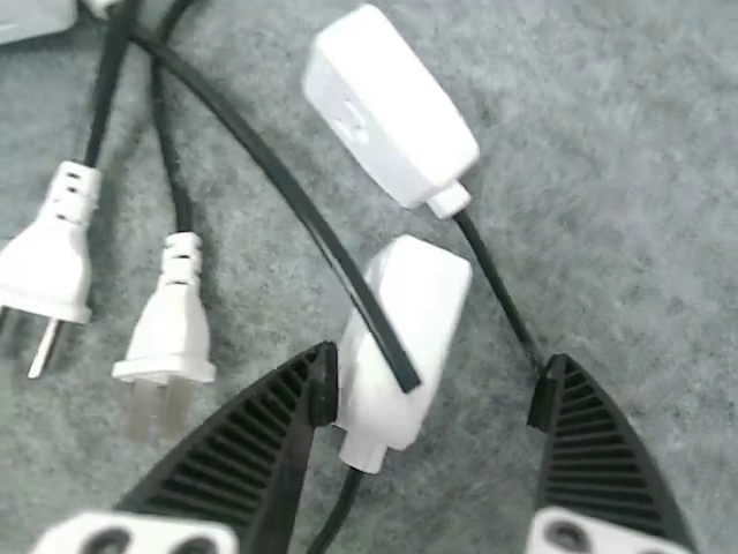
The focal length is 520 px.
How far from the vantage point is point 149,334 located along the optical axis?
0.126m

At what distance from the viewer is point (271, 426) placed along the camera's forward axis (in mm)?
101

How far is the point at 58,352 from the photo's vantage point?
132 millimetres

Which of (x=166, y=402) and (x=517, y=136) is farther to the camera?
(x=517, y=136)

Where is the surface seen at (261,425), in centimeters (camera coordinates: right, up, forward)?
(-2.2, -2.8, 9.9)

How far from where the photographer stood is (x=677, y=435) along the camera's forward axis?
0.522 ft

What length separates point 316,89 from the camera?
14.0cm

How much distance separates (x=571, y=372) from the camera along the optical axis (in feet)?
0.394

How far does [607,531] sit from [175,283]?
4.12 inches

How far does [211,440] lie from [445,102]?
0.322ft

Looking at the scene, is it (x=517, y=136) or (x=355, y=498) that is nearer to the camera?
(x=355, y=498)

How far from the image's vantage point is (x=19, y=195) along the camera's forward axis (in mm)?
137

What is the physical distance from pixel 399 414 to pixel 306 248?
2.18 inches

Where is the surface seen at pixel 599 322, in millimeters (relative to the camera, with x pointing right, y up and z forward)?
(68, -14, 161)

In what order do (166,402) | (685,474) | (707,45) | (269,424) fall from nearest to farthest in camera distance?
(269,424) < (166,402) < (685,474) < (707,45)

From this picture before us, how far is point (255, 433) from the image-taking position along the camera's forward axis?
9.9 cm

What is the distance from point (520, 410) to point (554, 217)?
0.060 metres

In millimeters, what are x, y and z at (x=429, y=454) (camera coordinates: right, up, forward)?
(14, -49, 144)

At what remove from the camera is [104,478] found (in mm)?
130

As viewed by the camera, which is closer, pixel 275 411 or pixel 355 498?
pixel 275 411

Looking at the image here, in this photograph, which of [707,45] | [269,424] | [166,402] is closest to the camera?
[269,424]

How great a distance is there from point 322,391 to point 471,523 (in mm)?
62

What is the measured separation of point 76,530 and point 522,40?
0.577ft
